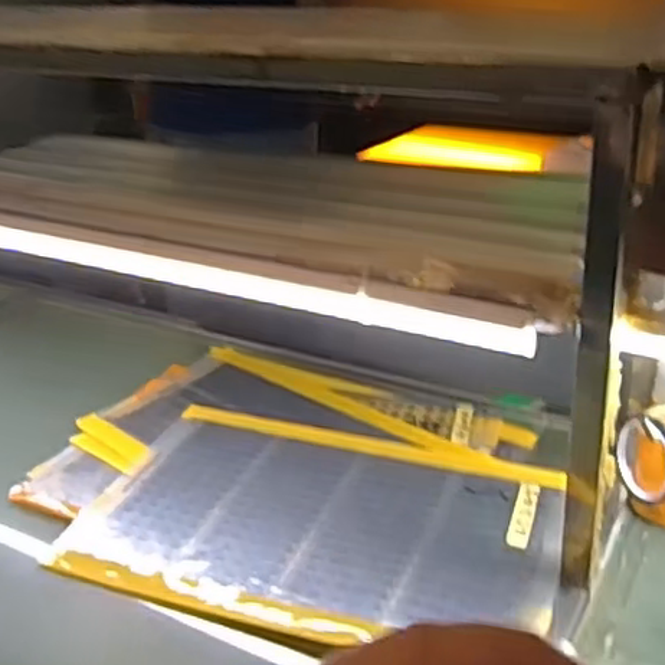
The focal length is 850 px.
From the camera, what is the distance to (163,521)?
0.953 meters

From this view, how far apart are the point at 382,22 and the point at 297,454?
1165mm

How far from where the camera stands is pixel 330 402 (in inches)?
46.07

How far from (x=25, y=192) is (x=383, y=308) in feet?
1.918

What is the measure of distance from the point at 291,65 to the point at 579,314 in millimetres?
339

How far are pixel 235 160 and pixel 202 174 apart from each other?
4.8 cm

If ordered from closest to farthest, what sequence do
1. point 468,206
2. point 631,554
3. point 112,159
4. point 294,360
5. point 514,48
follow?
1. point 631,554
2. point 468,206
3. point 112,159
4. point 294,360
5. point 514,48

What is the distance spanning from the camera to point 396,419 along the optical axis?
1122 mm

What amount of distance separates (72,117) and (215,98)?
18.15 inches

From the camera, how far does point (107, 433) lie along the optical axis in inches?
43.21

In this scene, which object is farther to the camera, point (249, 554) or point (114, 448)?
point (114, 448)

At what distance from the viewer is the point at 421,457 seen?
103.9cm

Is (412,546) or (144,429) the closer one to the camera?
(412,546)

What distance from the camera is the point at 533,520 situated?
3.029 feet

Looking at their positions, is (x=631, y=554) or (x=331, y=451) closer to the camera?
(x=631, y=554)

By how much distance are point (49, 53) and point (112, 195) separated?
0.993ft

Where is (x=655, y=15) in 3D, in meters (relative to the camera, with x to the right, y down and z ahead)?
(0.678, -0.665, 1.753)

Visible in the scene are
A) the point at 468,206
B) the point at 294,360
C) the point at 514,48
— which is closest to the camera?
the point at 468,206

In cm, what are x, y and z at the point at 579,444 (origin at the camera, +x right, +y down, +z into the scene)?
(22.3, 10.0, 76.9)

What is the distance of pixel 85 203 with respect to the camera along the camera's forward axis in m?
1.118

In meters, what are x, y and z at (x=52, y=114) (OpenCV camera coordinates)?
(-0.745, -0.581, 2.248)

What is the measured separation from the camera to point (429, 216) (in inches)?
41.00

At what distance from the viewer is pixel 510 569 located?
86.9cm
